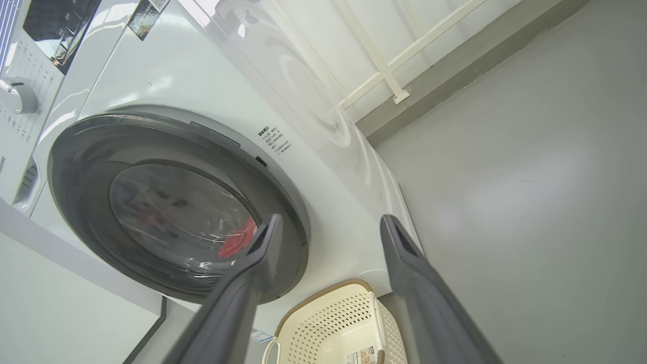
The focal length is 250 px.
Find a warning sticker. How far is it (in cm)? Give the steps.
Location: (275, 139)
Edges: (263, 128), (286, 150)
Span in the image = sqrt((286 - 263)^2 + (150 - 128)^2) = 32 px
Actual span: about 4.7 cm
Distance = focal length * actual span / span in the image = 250 * 4.7 / 32 = 36.7 cm
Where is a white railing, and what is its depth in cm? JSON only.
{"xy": [387, 67], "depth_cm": 118.7}
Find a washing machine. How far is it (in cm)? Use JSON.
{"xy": [178, 134], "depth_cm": 33.9}
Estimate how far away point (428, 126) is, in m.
1.070
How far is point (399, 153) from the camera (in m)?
1.097
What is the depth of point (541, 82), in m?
0.769
